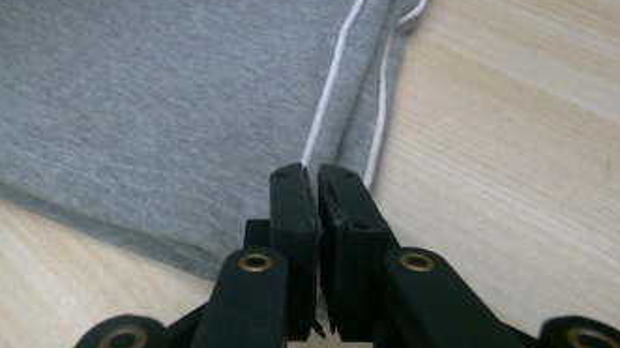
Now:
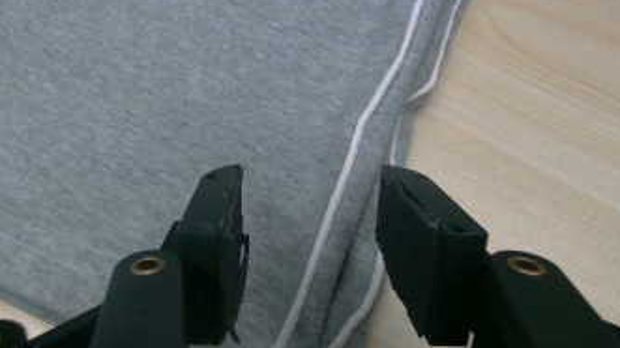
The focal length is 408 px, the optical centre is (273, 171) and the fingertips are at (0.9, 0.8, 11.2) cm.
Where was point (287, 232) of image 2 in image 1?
[286, 140]
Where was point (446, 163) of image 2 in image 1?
[436, 81]
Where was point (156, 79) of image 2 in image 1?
[162, 18]
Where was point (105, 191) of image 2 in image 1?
[120, 115]
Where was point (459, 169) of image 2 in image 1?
[449, 86]
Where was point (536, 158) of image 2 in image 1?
[523, 73]
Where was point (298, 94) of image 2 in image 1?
[295, 21]
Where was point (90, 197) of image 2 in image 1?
[107, 121]
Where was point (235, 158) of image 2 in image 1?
[237, 80]
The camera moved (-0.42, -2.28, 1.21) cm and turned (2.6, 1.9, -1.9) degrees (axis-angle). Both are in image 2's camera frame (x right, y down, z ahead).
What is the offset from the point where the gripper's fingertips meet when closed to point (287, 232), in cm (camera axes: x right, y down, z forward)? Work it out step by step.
Match in image 1: (286, 140)
Lens distortion: small
Without the rotation = (286, 140) rotated by (-2.6, -1.9, 1.9) degrees = (273, 159)
Parallax in y = 159 - 232 = -73 px
Pixels from centre = 159 - 171 = -12 px
Depth = (focal length * move down - pixels from centre * move ahead) / parallax = (408 * (-2.28) - (-12) * 1.21) / (-73) = (-930.24 - (-14.52)) / (-73) = -915.72 / (-73) = 12.5 cm
Right of the camera = (x - centre x) * depth / focal length = (287 - 273) * 12.5 / 408 = 0.4 cm
Down from the camera = (y - centre y) * depth / focal length = (232 - 171) * 12.5 / 408 = 1.9 cm
Offset = (right, down, depth) - fingertips = (0.4, 1.9, 12.5) - (0.9, 0.8, 11.2) = (-0.5, 1.1, 1.3) cm
Between the fingers? maybe
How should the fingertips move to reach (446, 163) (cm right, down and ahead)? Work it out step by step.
Match in image 1: (436, 81)
Lens distortion: small
Without the rotation = (436, 81) rotated by (-2.6, -1.9, 1.9) degrees = (422, 106)
Parallax in y = 106 - 163 = -57 px
Pixels from centre = 106 - 171 = -65 px
Depth = (focal length * move down - pixels from centre * move ahead) / parallax = (408 * (-2.28) - (-65) * 1.21) / (-57) = (-930.24 - (-78.65)) / (-57) = -851.59 / (-57) = 14.9 cm
Right of the camera = (x - centre x) * depth / focal length = (446 - 273) * 14.9 / 408 = 6.3 cm
Down from the camera = (y - centre y) * depth / focal length = (163 - 171) * 14.9 / 408 = -0.3 cm
Offset = (right, down, depth) - fingertips = (6.3, -0.3, 14.9) - (0.9, 0.8, 11.2) = (5.4, -1.1, 3.7) cm
Between the fingers? no
